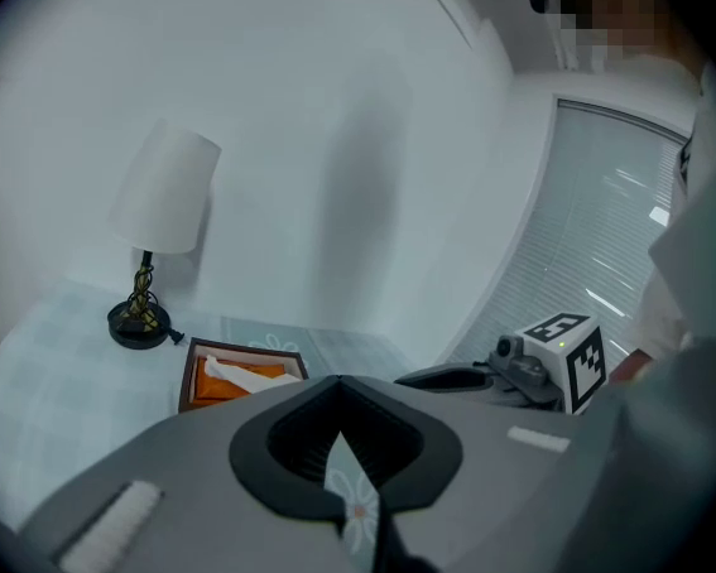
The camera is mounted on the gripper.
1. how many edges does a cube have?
twelve edges
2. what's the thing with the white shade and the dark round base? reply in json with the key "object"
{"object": "lamp"}
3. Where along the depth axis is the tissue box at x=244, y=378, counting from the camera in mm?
224 mm from the camera.
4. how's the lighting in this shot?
a bit dim, with a cool tint
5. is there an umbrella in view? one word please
no
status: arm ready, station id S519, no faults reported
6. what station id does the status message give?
the station id is S519.
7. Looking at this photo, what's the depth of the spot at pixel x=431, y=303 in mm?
Approximately 840 mm.
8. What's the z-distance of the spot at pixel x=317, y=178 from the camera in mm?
Roughly 427 mm from the viewpoint.
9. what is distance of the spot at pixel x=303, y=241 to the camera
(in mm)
It's roughly 488 mm from the lens.
